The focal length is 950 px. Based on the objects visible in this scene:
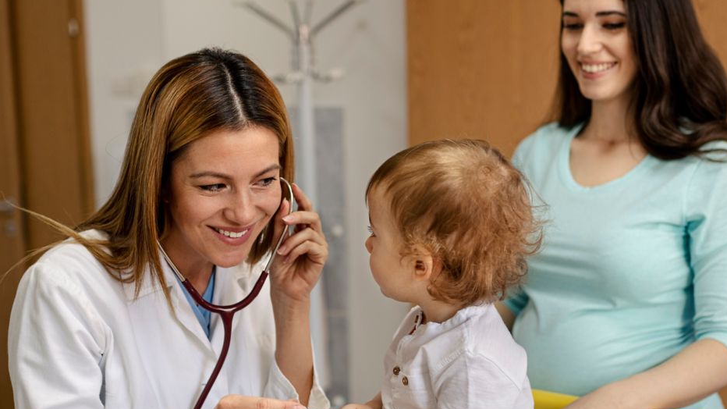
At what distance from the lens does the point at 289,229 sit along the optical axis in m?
1.44

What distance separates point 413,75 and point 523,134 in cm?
39

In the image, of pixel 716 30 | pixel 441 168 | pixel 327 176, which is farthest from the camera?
pixel 327 176

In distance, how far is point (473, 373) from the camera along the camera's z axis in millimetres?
1091

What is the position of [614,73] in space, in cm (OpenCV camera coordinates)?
(41, -21, 156)

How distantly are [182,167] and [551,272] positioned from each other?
650 millimetres

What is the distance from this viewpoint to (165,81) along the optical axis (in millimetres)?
1300

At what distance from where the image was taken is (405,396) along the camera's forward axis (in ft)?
3.80

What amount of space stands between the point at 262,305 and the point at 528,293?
45cm

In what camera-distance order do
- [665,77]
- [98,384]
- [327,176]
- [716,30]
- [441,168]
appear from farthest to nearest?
1. [327,176]
2. [716,30]
3. [665,77]
4. [98,384]
5. [441,168]

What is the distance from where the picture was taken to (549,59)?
103 inches

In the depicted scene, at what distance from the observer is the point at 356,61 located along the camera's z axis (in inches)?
128

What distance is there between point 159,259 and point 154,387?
19cm

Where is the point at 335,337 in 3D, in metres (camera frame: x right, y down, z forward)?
(-0.10, 0.48, 3.42)

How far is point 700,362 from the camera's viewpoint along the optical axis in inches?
56.6

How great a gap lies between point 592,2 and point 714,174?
0.34 metres

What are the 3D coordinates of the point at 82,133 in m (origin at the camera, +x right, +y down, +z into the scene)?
(-1.19, -0.30, 4.02)

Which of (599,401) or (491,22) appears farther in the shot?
(491,22)

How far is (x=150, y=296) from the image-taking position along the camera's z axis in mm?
1391

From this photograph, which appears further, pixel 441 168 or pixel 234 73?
pixel 234 73

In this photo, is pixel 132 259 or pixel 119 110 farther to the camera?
pixel 119 110

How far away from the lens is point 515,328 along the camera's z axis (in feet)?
5.46

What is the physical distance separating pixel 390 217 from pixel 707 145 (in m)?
0.67
